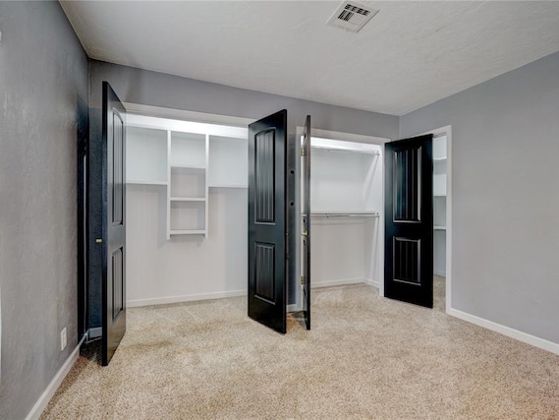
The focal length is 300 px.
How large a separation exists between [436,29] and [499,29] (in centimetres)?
46

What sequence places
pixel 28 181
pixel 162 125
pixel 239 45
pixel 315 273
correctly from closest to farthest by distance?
pixel 28 181, pixel 239 45, pixel 162 125, pixel 315 273

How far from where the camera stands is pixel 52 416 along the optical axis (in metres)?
1.77

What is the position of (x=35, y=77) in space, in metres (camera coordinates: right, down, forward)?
(-1.35, -0.73, 1.73)

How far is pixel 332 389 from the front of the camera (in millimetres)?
1978

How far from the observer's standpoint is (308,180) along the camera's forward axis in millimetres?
2945

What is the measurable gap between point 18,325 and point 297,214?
256 cm

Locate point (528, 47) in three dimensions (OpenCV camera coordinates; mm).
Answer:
(2022, -1317, 2376)

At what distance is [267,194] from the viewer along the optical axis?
10.1 ft

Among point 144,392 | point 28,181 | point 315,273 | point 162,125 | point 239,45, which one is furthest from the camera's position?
point 315,273

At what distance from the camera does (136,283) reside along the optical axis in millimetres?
3806

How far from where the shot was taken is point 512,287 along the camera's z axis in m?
2.78

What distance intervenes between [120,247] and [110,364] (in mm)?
934

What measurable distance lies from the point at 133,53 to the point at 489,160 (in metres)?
3.52

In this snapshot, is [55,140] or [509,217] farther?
[509,217]

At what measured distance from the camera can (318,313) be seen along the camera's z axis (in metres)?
3.46

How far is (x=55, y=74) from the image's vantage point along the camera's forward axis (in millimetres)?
2010

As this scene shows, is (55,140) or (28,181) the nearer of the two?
(28,181)

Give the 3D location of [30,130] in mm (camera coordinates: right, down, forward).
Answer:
(-1326, -425, 1677)

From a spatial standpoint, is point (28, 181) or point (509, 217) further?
point (509, 217)

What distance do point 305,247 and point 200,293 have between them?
5.65ft

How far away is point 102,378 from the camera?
2.16 metres

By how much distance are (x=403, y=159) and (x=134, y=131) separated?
339cm
